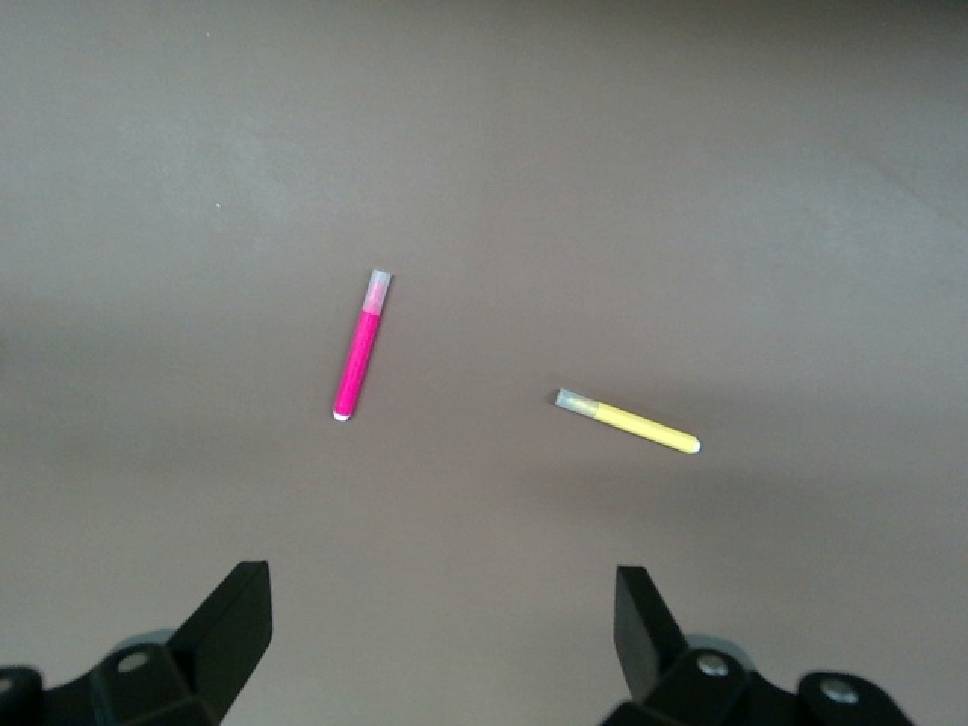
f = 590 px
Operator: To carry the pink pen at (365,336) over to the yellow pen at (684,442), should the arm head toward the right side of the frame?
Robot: yes
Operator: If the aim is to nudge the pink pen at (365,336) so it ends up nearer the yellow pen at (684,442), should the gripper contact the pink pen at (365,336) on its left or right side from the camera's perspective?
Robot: left
